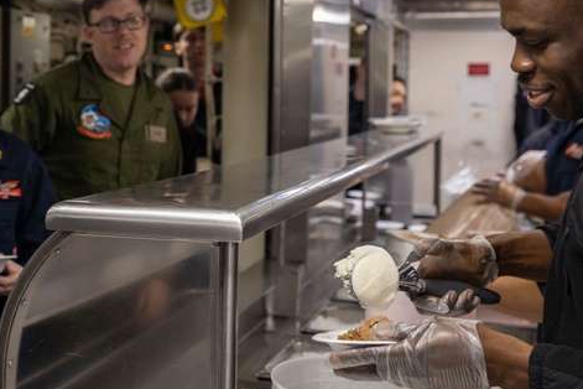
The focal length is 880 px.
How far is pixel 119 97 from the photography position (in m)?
3.23

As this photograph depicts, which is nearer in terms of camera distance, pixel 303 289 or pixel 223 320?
pixel 223 320

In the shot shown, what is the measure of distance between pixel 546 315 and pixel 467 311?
0.35 metres

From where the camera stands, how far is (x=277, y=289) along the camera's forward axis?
9.93ft

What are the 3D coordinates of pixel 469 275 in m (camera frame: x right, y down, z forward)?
(0.37, 0.17, 1.94)

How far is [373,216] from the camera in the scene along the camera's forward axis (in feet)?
15.3

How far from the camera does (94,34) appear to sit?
3.19 meters

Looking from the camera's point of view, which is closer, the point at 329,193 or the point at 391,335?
the point at 391,335

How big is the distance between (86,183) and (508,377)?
2.19 m

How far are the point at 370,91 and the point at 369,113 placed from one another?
0.16 m

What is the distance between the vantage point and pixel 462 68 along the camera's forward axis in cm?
963

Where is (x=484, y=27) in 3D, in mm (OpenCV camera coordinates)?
(2015, -1764, 9511)

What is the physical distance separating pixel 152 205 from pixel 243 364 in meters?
1.20

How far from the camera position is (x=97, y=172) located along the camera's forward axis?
3162 mm

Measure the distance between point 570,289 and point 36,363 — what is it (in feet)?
2.58

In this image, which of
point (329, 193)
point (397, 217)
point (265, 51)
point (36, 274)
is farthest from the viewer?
point (397, 217)

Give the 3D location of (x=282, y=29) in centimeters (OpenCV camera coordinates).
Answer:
(-4, -72, 382)

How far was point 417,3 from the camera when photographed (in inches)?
325

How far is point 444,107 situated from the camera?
32.0 ft

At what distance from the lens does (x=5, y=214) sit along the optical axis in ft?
8.45

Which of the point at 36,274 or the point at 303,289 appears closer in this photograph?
the point at 36,274

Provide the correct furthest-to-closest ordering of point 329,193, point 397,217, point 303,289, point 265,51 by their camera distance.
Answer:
point 397,217
point 265,51
point 303,289
point 329,193

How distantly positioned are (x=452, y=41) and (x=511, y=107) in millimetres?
940
